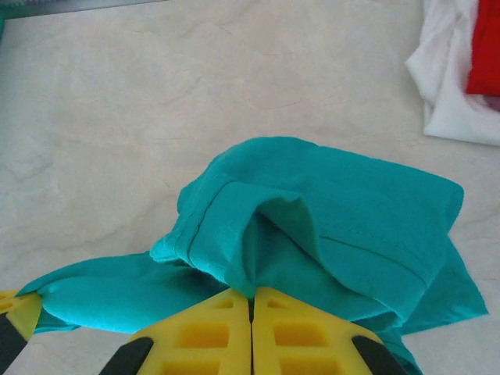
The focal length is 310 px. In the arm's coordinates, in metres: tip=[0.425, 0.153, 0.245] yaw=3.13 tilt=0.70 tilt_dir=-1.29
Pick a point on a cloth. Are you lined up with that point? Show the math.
Cloth: at (455, 115)
Going straight down, the gripper lands at: (305, 268)
Offset right in the image ≈ 0.143 m
Offset up in the image ≈ 0.135 m
Image right, in the arm's axes = (cos(yaw), sin(yaw)) = (cos(3.13), sin(3.13)) = (-1.000, 0.012)
Image up, in the arm's axes = (-sin(yaw), cos(yaw)) = (-0.012, -1.000)
Move = offset right * image right + offset up * image up = 0.143 * (-1.000, 0.012) + 0.135 * (-0.012, -1.000) = (-0.145, -0.133) m
New position = tip + move = (0.425, 0.153) + (-0.145, -0.133) = (0.280, 0.020) m
Length of the move = sqrt((-0.145)^2 + (-0.133)^2) = 0.197 m
Lined up (within 0.02 m)? 0.197 >= 0.02, so no
